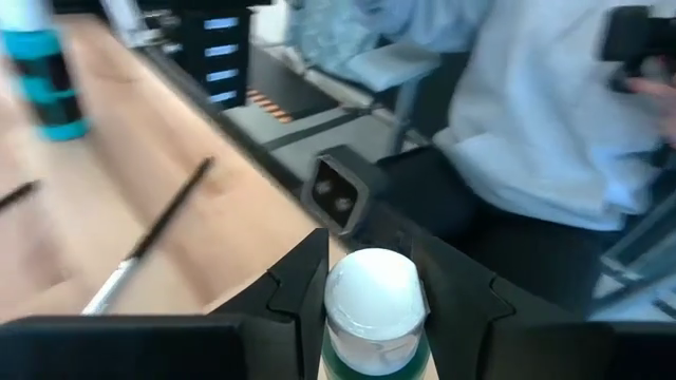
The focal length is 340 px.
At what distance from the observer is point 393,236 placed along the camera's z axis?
213 mm

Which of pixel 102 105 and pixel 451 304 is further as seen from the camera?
pixel 102 105

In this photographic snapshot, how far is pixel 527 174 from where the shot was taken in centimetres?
52.2

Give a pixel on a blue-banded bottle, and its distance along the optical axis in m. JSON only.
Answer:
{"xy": [43, 73], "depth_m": 0.221}

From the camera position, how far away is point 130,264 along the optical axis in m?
0.191

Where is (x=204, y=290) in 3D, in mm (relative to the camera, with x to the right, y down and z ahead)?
(-77, 55, 192)

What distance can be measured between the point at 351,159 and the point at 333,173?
0.61 inches

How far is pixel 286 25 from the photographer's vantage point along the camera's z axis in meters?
2.323

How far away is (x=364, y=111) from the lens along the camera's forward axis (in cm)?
207.0

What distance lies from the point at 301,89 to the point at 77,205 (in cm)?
202.2

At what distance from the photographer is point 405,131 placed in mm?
947

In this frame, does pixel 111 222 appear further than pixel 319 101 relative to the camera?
No

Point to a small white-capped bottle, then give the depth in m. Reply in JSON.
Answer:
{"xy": [372, 316], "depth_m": 0.081}

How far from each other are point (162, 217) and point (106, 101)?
0.158 m

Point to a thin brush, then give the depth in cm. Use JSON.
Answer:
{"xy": [148, 238], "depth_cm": 20.5}

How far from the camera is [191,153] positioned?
0.274 metres

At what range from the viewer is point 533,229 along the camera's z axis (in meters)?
0.552

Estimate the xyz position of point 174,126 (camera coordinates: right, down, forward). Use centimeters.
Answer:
(-14.3, -5.8, 29.4)

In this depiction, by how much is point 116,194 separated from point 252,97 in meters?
1.810

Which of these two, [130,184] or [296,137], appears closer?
[130,184]
